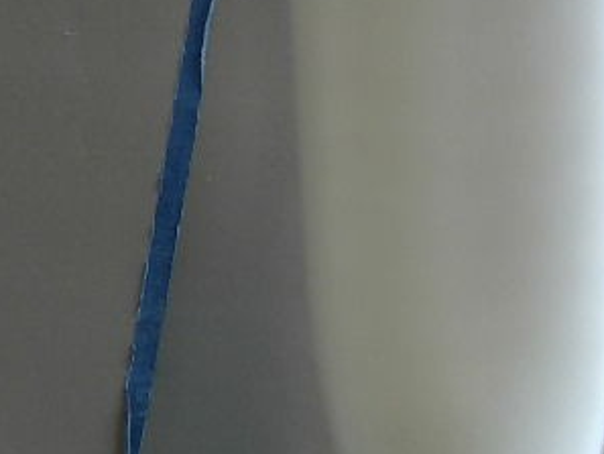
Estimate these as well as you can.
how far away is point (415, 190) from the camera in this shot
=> 13.7 centimeters
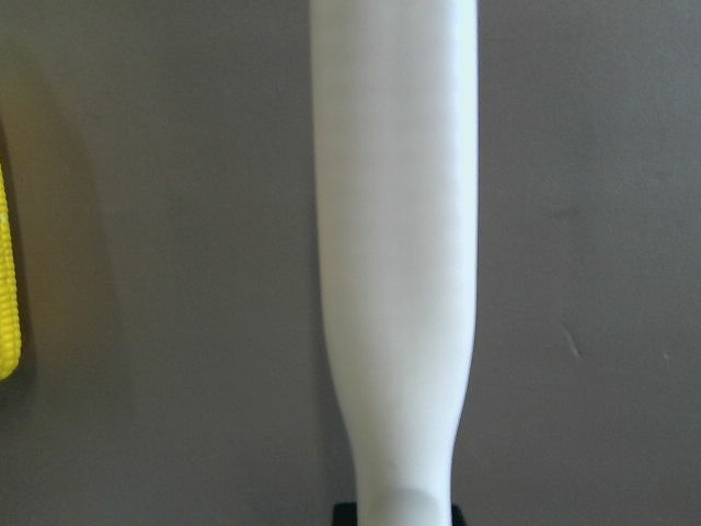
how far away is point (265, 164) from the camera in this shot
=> 26.0 centimeters
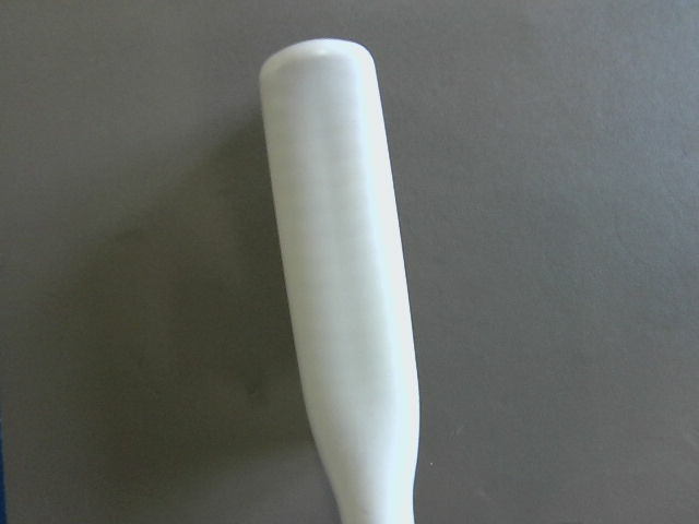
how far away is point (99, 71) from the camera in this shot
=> 22.9 centimeters
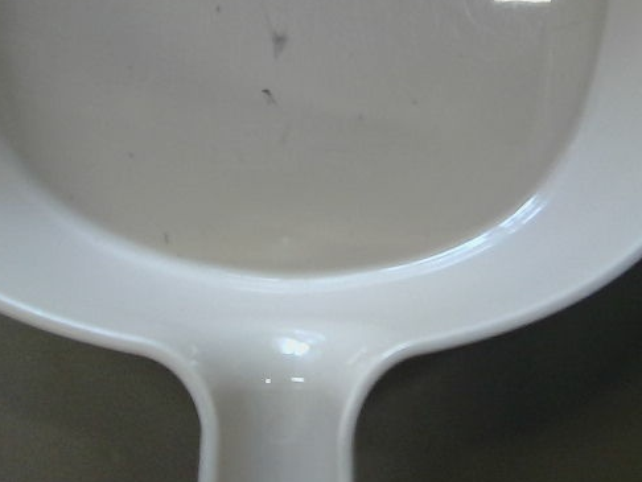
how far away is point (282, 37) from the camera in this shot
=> 18.0 centimeters
